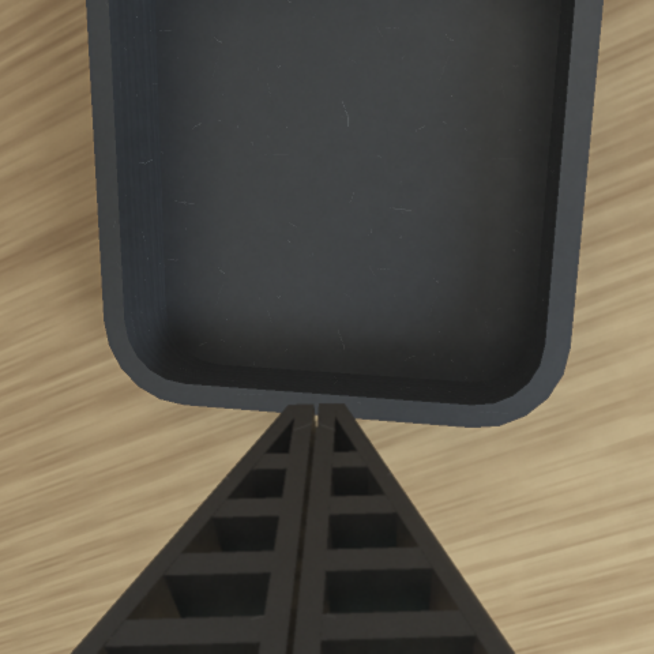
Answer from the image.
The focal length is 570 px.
gap fingertips the tray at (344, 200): 9.1 centimeters
camera depth of the surface at (359, 41): 16.5 centimeters
the surface at (244, 393) along-axis offset from fingertips: 5.0 centimeters
lateral correction for the surface at (244, 393): left
